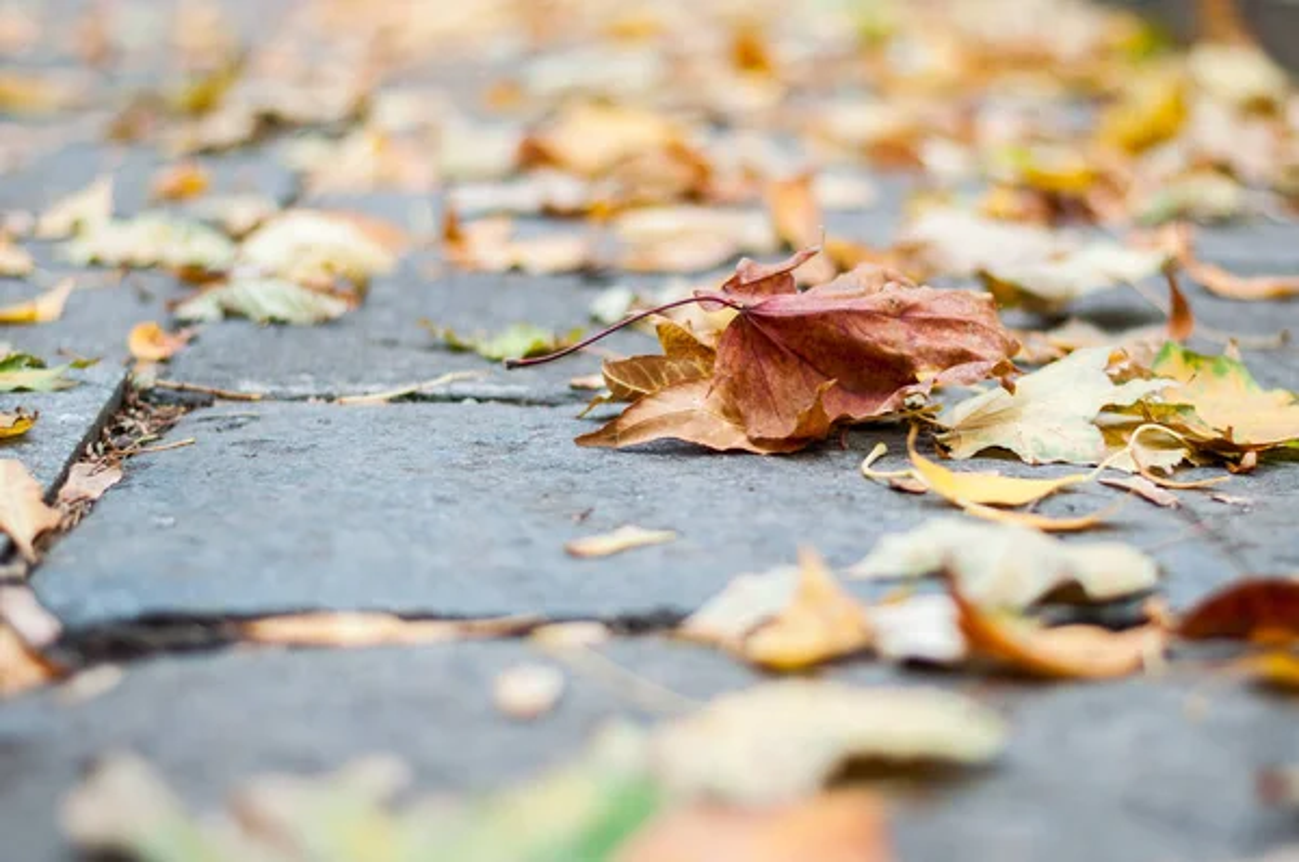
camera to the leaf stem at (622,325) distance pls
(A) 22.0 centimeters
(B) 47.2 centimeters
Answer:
(B)
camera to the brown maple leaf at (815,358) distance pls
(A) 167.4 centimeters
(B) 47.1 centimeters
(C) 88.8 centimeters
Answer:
(B)
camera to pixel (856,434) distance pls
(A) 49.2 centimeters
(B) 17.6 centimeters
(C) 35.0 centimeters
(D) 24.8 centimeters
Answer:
(A)
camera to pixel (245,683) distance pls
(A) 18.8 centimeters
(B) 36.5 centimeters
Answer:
(B)
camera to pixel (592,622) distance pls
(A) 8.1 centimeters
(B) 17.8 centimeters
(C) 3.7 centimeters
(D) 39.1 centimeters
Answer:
(D)
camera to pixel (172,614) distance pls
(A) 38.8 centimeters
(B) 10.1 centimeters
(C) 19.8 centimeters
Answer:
(A)
